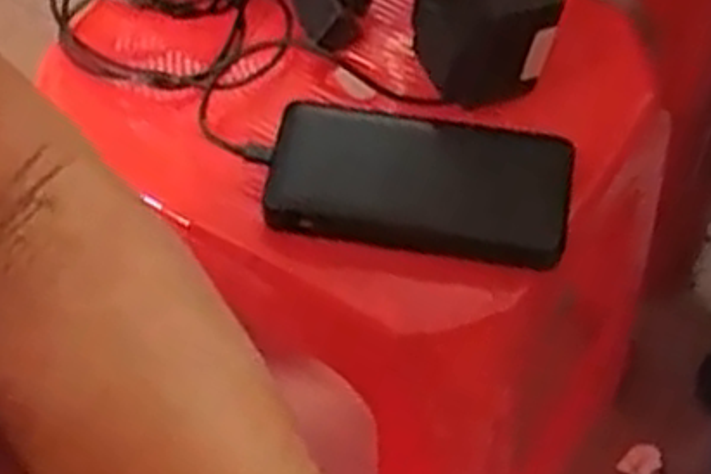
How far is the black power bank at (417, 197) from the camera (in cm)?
62.6
